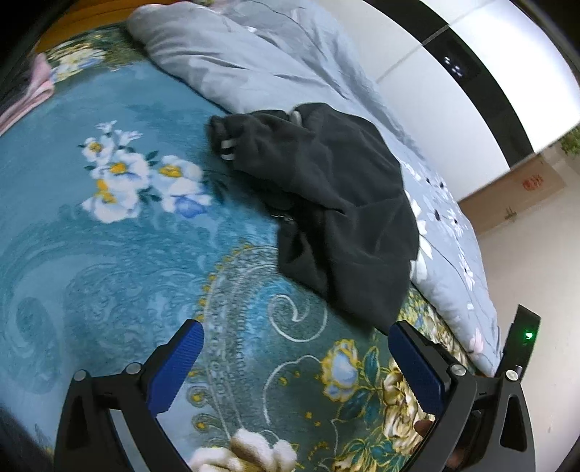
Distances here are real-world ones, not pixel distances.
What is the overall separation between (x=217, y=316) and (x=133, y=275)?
0.10m

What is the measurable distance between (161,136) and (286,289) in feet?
0.94

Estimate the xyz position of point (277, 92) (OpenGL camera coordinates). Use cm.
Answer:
(-3.2, 33.4, -37.7)

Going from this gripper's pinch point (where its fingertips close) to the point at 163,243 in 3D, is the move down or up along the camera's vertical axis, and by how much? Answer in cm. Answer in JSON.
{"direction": "up", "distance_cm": 4.5}

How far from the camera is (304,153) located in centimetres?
25.4

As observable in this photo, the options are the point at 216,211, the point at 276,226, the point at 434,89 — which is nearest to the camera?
the point at 216,211

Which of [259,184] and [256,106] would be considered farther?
[256,106]

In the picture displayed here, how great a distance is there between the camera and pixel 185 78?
1.005ft

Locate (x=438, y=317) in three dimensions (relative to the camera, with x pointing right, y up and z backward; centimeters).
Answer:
(36.5, -16.2, -46.1)

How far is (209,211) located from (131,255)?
0.11 metres

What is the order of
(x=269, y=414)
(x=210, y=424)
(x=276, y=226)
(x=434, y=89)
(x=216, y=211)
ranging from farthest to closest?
(x=434, y=89)
(x=276, y=226)
(x=216, y=211)
(x=269, y=414)
(x=210, y=424)

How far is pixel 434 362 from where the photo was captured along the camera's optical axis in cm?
7.0

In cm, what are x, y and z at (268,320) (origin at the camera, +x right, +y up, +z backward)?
(-2.8, -7.6, -24.1)

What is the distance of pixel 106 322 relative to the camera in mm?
147

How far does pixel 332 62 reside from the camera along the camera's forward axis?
58.3 cm

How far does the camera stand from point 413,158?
78.9cm

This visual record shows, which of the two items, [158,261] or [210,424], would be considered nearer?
[210,424]

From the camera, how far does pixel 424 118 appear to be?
1073 mm

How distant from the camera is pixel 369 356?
0.30 metres

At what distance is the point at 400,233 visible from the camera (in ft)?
1.15

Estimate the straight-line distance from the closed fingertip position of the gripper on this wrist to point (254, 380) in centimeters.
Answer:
12.8

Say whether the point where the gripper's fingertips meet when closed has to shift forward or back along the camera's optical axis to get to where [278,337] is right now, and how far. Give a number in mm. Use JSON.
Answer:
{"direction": "forward", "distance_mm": 108}

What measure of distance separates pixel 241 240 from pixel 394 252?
0.24 meters

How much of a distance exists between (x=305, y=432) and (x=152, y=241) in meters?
0.28

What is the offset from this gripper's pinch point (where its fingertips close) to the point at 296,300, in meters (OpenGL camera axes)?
(0.004, -0.023, -0.141)

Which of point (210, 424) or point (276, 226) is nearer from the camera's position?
point (210, 424)

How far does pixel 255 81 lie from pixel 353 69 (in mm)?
518
